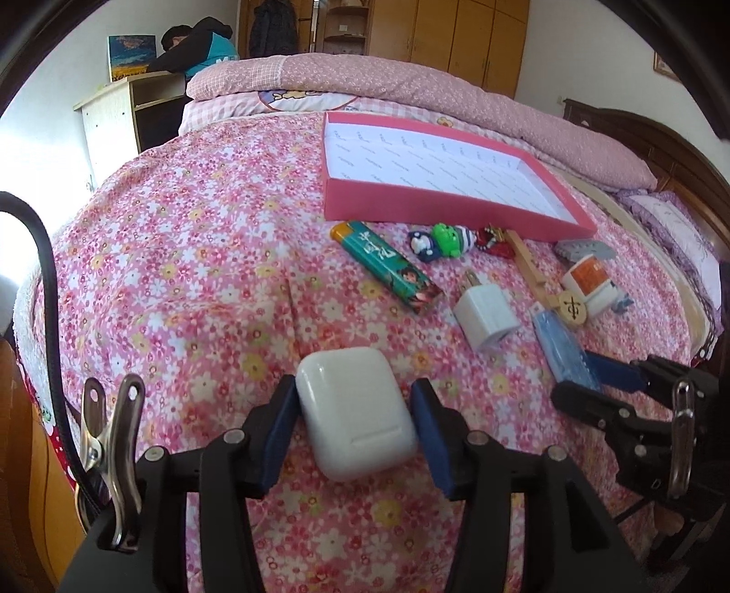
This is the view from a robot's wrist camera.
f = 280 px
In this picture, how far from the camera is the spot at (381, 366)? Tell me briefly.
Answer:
114 millimetres.
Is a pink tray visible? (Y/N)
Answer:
Y.
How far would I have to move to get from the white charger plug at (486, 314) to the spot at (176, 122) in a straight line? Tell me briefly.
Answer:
1623 millimetres
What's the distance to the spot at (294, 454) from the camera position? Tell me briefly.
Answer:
The depth is 106 millimetres.
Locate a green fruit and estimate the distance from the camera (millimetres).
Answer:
I don't see a green fruit.
